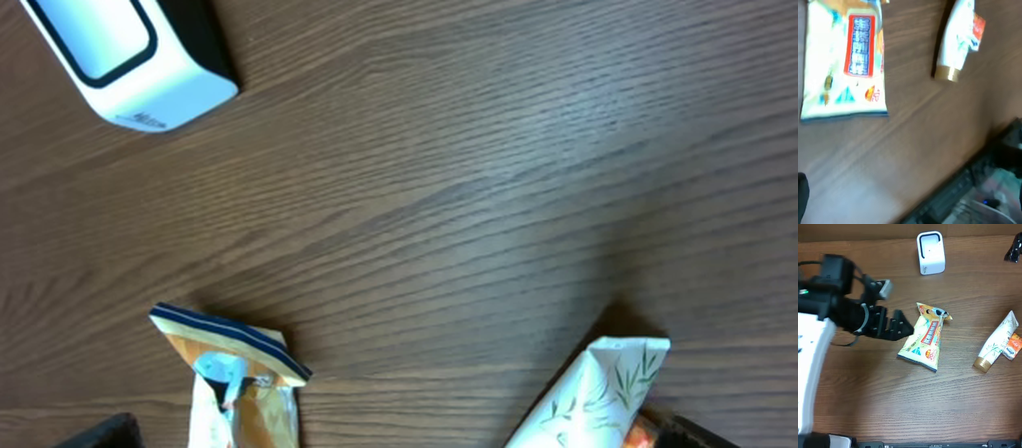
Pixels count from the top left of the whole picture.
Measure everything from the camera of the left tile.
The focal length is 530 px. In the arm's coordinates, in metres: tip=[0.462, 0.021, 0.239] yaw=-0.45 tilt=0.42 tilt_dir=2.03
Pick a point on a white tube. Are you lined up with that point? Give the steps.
White tube: at (569, 447)
Going straight down, the gripper lands at: (531, 245)
Gap right in the image ≈ 0.031 m
Gap up in the image ≈ -0.101 m
Image right, in the arm's axes = (cos(yaw), sin(yaw)) = (cos(-0.45), sin(-0.45)) = (0.900, -0.435)
Image up, in the arm's axes = (-sin(yaw), cos(yaw)) = (0.435, 0.900)
Move = gap right × image right + gap up × image up = 0.031 × (0.900, -0.435) + (-0.101) × (0.435, 0.900) = (-0.016, -0.104) m
New position = tip + move = (0.462, 0.021) + (-0.016, -0.104) = (0.446, -0.083) m
Length of the move = √((-0.016)² + (-0.104)²) = 0.105 m
Lined up (within 0.02 m)? 0.105 ≥ 0.02, so no
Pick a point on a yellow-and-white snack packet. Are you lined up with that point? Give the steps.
Yellow-and-white snack packet: at (242, 438)
Going straight down, the gripper lands at: (531, 245)
Gap right in the image ≈ -0.181 m
Gap up in the image ≈ -0.136 m
Image right, in the arm's axes = (cos(yaw), sin(yaw)) = (cos(-0.45), sin(-0.45)) = (0.900, -0.435)
Image up, in the arm's axes = (-sin(yaw), cos(yaw)) = (0.435, 0.900)
Move = gap right × image right + gap up × image up = -0.181 × (0.900, -0.435) + (-0.136) × (0.435, 0.900) = (-0.222, -0.044) m
New position = tip + move = (0.462, 0.021) + (-0.222, -0.044) = (0.240, -0.023) m
Length of the move = √((-0.222)² + (-0.044)²) = 0.226 m
Lined up (within 0.02 m)? 0.226 ≥ 0.02, so no
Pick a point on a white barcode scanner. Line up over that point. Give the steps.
White barcode scanner: at (117, 35)
Going straight down, the gripper lands at: (531, 245)
Gap right in the image ≈ -0.246 m
Gap up in the image ≈ 0.127 m
Image right, in the arm's axes = (cos(yaw), sin(yaw)) = (cos(-0.45), sin(-0.45)) = (0.900, -0.435)
Image up, in the arm's axes = (-sin(yaw), cos(yaw)) = (0.435, 0.900)
Move = gap right × image right + gap up × image up = -0.246 × (0.900, -0.435) + 0.127 × (0.435, 0.900) = (-0.166, 0.221) m
New position = tip + move = (0.462, 0.021) + (-0.166, 0.221) = (0.296, 0.242) m
Length of the move = √((-0.166)² + 0.221²) = 0.276 m
Lined up already (within 0.02 m)? 0.276 ≥ 0.02, so no
